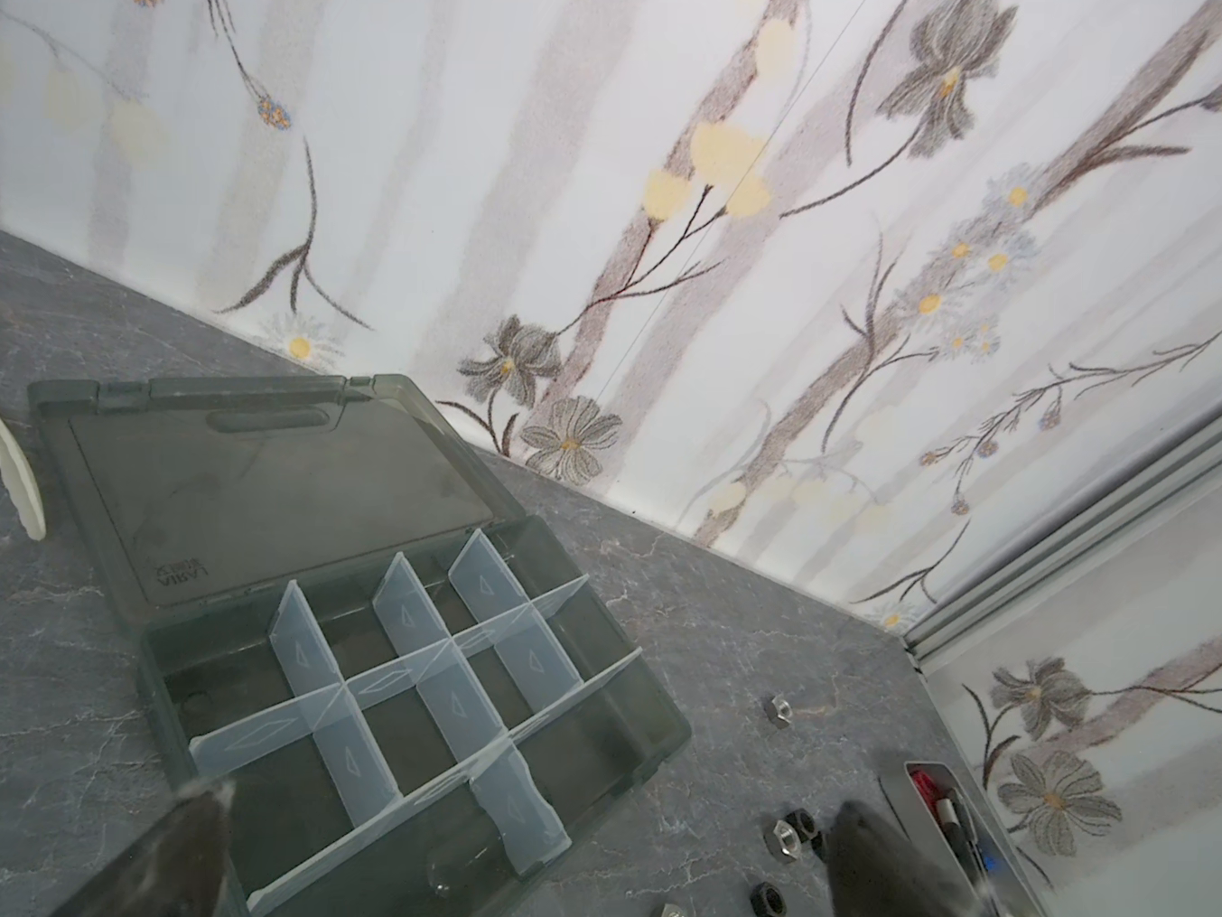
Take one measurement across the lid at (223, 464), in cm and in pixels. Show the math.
Physical size ≈ 30.1 cm
Edges: (72, 509), (431, 403)
Apparent size = √((431 − 72)² + (509 − 403)²) = 374 px
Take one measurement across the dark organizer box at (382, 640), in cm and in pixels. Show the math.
Physical size ≈ 30.1 cm
Edges: (151, 725), (578, 570)
Apparent size = √((578 − 151)² + (725 − 570)²) = 454 px
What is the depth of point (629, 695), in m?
0.459
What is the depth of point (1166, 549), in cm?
66.8
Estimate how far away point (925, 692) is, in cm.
74.6
